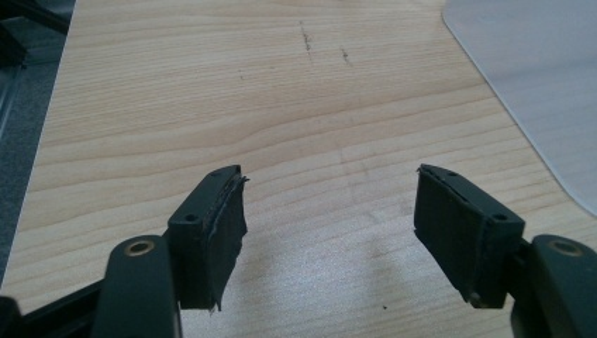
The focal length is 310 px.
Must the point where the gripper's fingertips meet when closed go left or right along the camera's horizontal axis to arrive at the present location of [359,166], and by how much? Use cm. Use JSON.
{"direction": "right", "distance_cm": 2.0}

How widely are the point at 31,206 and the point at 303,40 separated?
170 mm

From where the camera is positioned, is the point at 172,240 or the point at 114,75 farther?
the point at 114,75

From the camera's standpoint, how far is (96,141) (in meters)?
0.157

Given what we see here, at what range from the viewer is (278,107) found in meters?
0.168

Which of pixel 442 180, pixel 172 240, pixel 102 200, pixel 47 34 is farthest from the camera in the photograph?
pixel 47 34

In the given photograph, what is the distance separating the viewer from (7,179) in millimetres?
803

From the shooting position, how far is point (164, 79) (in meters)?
0.180

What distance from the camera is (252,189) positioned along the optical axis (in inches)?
5.64

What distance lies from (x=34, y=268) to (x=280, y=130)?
0.122 metres

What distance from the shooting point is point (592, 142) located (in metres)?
0.154

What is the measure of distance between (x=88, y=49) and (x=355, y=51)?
169 millimetres

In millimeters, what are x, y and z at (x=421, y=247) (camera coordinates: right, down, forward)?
(52, 33, 129)

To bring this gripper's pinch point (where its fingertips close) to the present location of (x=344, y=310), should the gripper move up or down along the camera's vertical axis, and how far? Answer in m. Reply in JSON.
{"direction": "down", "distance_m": 0.047}

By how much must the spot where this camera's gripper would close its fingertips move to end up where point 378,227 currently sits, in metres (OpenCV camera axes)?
(0.025, 0.018, 0.020)

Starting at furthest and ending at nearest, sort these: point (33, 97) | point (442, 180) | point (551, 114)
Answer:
point (33, 97) > point (551, 114) > point (442, 180)

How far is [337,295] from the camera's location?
11.9 centimetres

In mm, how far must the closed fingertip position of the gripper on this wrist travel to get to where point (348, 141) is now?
51

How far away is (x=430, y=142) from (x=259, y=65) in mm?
108

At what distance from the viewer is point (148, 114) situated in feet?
0.546

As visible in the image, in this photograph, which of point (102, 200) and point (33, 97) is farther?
point (33, 97)

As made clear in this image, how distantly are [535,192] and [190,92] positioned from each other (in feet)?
0.604

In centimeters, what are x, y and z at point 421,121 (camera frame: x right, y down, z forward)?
(6.6, -2.5, 16.3)

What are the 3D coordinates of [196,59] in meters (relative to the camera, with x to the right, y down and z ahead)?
(-0.063, -0.068, 0.188)

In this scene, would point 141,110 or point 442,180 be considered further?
point 141,110

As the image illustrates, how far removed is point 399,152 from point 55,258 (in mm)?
161

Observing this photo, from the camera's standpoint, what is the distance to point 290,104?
0.556ft
